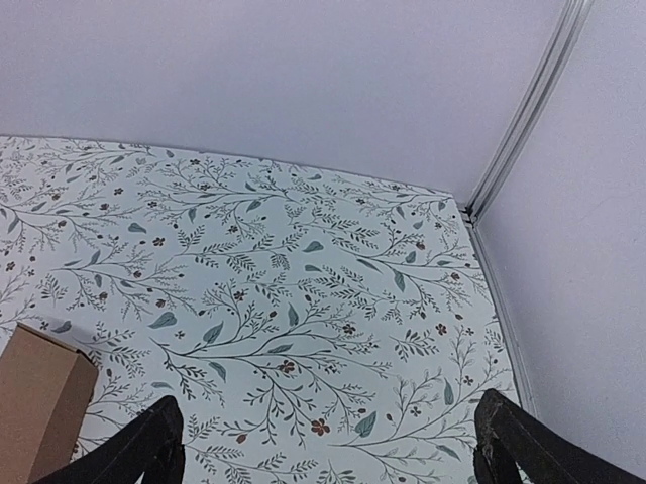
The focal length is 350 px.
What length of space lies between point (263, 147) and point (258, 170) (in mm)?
47

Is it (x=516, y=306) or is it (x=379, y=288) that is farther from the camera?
(x=516, y=306)

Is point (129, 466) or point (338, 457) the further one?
point (338, 457)

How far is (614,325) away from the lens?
0.298m

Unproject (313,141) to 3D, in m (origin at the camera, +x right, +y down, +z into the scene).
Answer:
(-0.019, -0.174, 0.591)

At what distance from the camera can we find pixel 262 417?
31.0cm

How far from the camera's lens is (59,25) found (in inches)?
15.67

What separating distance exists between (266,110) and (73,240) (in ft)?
1.218

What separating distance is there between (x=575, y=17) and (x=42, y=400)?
33.07 inches

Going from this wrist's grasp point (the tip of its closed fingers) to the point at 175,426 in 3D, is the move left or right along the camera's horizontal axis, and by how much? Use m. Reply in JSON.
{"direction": "left", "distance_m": 0.047}

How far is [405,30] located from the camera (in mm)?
447

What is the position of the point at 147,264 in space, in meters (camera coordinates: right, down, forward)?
(-0.229, 0.032, 0.406)

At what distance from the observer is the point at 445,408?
1.147 ft

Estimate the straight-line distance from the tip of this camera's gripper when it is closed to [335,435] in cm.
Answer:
26.2

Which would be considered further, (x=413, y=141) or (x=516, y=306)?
(x=413, y=141)

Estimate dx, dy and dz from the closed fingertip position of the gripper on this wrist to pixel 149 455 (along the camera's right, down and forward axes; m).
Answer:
(-0.048, 0.005, -0.022)

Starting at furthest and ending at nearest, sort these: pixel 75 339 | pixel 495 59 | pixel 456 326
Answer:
pixel 495 59
pixel 456 326
pixel 75 339

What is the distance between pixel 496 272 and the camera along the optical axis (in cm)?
55.0

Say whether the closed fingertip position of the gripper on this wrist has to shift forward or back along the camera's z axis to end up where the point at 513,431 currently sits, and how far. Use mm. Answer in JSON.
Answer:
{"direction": "back", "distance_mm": 24}

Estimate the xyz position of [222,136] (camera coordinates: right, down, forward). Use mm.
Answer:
(-182, -185, 580)

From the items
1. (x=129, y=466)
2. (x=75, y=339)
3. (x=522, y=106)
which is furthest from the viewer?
(x=522, y=106)

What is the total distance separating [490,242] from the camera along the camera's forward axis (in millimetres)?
613

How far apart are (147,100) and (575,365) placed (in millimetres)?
778

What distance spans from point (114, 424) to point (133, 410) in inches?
1.01

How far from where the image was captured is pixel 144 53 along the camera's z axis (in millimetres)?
462

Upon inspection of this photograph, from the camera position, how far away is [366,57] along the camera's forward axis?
0.481m

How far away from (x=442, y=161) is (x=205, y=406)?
0.557 meters
